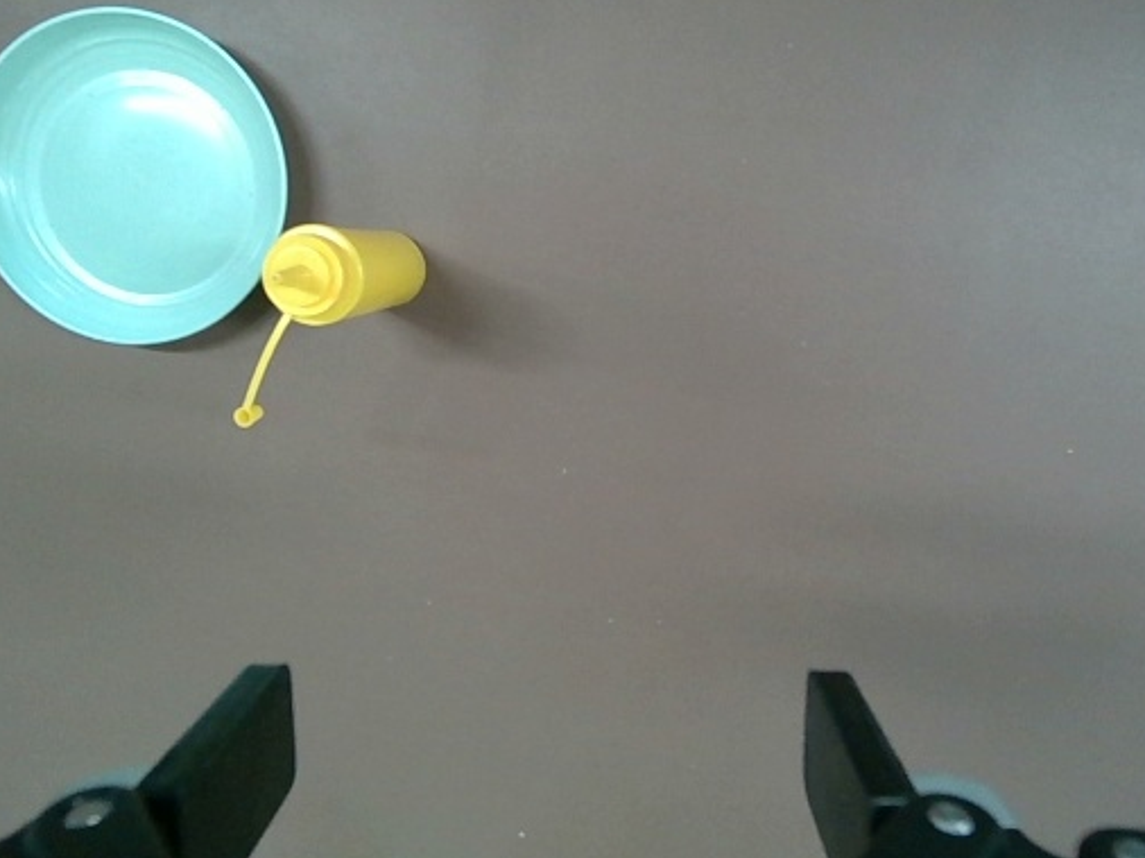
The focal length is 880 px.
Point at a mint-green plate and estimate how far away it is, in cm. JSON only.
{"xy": [123, 168], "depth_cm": 53.9}
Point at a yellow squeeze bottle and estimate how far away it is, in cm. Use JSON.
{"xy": [324, 275], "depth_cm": 40.5}
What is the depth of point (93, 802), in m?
0.11
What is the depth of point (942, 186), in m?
0.53
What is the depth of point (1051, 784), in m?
0.59
